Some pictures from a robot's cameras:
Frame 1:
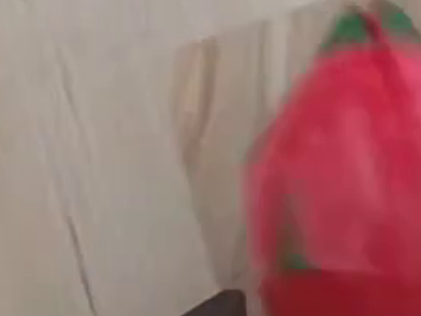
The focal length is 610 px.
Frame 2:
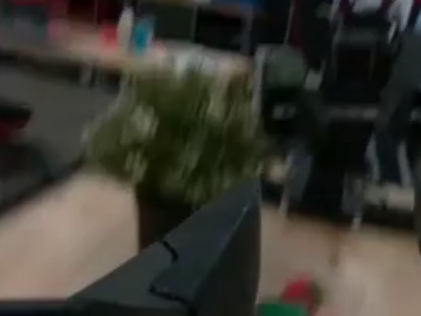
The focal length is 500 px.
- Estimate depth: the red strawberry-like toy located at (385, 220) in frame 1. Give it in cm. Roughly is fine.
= 9
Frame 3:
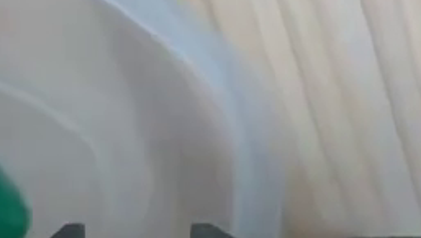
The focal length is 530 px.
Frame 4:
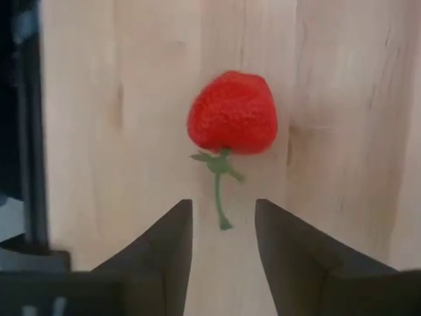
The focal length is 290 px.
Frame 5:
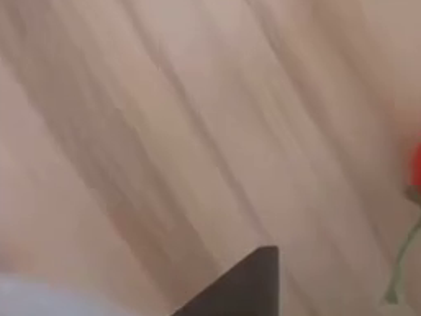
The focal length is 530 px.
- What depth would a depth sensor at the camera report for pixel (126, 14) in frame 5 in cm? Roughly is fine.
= 19
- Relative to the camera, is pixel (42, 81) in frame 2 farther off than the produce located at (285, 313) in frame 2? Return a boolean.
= true
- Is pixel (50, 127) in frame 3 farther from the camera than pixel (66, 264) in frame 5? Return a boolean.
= false
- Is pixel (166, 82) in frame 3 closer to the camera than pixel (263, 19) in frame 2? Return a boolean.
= true
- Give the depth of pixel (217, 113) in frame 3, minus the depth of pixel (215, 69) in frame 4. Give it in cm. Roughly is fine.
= 8
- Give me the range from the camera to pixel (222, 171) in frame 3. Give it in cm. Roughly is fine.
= 23
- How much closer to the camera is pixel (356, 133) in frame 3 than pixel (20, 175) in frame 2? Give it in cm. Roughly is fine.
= 241
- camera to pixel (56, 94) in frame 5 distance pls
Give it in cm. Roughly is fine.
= 20
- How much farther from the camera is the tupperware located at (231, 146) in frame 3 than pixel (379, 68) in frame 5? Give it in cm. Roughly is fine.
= 5
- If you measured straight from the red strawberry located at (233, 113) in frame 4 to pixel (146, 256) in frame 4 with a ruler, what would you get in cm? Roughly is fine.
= 7
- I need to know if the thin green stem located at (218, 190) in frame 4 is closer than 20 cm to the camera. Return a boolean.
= true
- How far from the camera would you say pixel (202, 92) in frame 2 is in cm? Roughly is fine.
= 50
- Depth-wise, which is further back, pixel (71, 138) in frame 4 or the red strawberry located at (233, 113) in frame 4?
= pixel (71, 138) in frame 4
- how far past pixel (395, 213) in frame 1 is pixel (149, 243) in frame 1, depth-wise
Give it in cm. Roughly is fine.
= 6
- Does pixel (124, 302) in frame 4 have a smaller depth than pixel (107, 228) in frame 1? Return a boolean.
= true
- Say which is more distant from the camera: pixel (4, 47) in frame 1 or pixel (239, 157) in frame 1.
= pixel (4, 47) in frame 1
